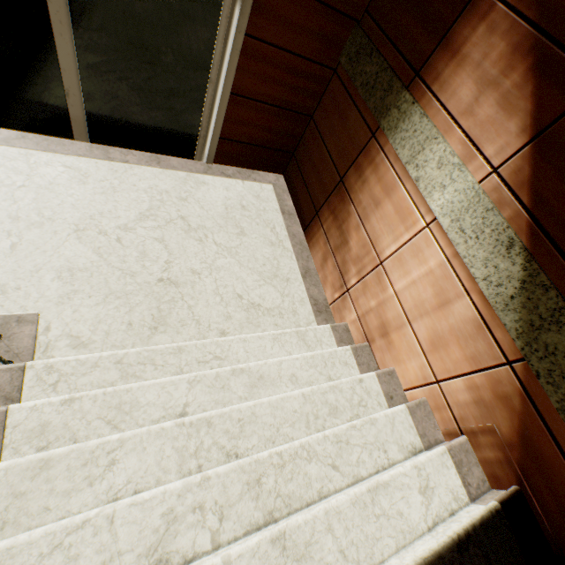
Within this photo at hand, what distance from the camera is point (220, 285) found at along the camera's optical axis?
2674 mm

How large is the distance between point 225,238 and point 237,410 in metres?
1.81

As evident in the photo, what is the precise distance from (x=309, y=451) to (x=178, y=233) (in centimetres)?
220

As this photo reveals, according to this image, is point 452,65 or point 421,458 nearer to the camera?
point 421,458

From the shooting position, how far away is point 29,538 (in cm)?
103

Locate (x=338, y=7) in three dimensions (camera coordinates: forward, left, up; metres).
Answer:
(2.42, -0.48, 2.36)

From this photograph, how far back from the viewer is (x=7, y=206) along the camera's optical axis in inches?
89.0

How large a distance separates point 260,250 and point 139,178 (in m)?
1.44

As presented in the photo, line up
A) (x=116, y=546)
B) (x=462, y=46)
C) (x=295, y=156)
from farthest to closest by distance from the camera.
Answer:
(x=295, y=156)
(x=462, y=46)
(x=116, y=546)

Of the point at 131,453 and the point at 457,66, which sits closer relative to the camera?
the point at 131,453

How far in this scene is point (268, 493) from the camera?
1400 mm

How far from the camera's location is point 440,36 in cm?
191

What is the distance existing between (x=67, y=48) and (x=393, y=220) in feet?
9.84

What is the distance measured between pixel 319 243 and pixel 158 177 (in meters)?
1.89

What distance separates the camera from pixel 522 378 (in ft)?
5.14

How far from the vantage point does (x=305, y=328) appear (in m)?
2.61

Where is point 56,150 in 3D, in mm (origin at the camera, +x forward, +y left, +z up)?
(2688, 2154, 1256)

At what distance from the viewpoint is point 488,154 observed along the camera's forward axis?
168cm

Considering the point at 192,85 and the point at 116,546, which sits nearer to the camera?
the point at 116,546

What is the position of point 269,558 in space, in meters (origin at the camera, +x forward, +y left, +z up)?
(1.14, 0.05, -1.11)

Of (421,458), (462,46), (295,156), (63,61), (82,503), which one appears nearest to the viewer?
(82,503)

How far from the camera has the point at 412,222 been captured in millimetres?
2145

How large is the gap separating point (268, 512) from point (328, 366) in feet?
3.68
